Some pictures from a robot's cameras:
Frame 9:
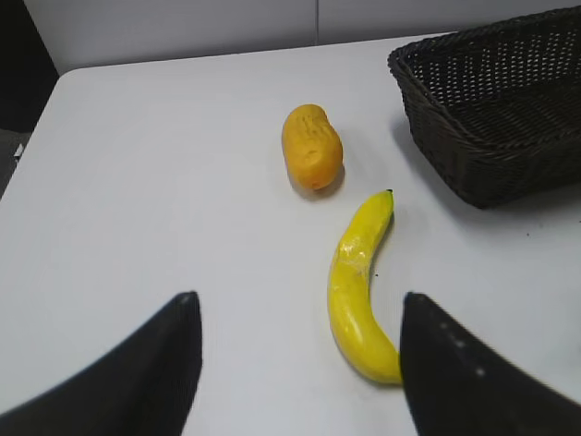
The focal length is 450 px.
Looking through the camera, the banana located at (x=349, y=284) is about 37.3 cm away.
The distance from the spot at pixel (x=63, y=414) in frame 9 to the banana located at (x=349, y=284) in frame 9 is 31.7 cm.
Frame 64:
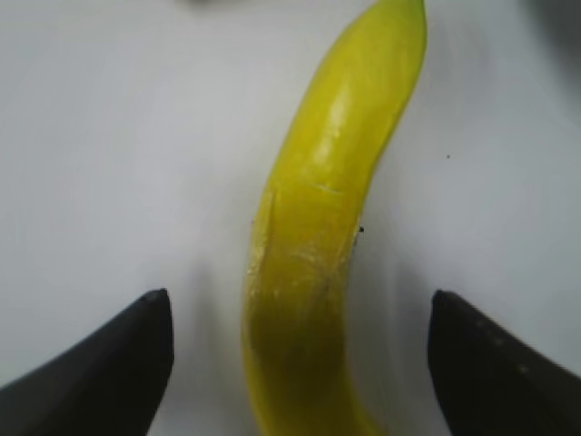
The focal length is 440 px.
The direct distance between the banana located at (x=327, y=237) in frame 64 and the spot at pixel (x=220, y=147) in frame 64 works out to 5.6 cm.
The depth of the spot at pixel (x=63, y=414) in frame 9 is 6.8 cm.
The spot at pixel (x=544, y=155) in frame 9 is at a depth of 37.1 cm.
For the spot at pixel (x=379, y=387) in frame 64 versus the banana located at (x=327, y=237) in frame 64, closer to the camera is the banana located at (x=327, y=237) in frame 64.
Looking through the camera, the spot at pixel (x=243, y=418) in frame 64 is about 16.8 cm away.
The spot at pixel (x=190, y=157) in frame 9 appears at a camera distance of 54.1 cm.
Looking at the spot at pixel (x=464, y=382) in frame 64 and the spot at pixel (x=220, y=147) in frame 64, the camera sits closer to the spot at pixel (x=464, y=382) in frame 64.
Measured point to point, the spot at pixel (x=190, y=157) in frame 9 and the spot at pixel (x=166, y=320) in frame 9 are 46.0 cm apart.
